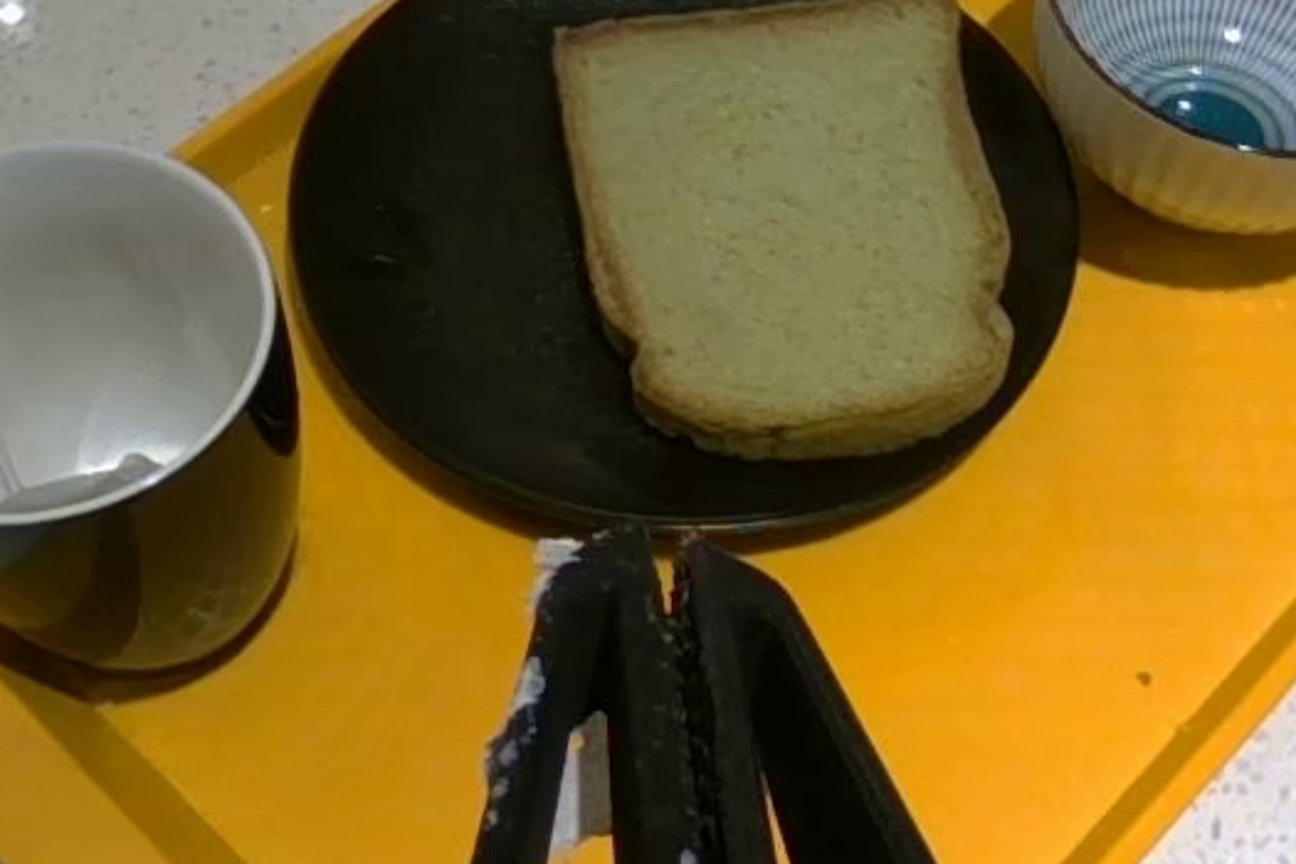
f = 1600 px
Side to side, the width of the bread is about 104 mm.
Comparing the black plate and the mug, the more distant object is the black plate.
